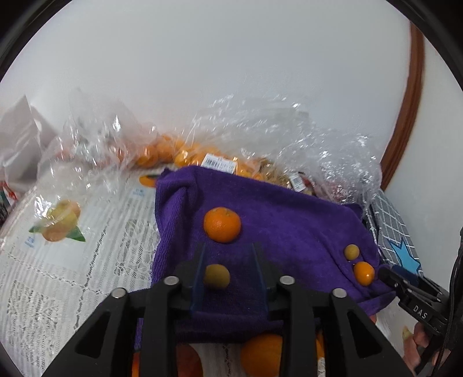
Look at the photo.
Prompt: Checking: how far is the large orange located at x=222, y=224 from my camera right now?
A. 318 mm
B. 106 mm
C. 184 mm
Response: C

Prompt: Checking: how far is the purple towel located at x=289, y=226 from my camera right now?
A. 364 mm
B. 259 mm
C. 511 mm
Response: B

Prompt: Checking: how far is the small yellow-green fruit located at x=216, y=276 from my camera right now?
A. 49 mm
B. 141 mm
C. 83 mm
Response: B

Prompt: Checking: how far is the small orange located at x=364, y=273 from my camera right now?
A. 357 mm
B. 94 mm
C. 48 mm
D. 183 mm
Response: D

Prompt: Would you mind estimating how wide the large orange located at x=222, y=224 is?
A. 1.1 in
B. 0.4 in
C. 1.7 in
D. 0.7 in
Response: C

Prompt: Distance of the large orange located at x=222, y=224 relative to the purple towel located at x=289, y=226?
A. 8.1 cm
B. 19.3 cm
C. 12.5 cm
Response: C

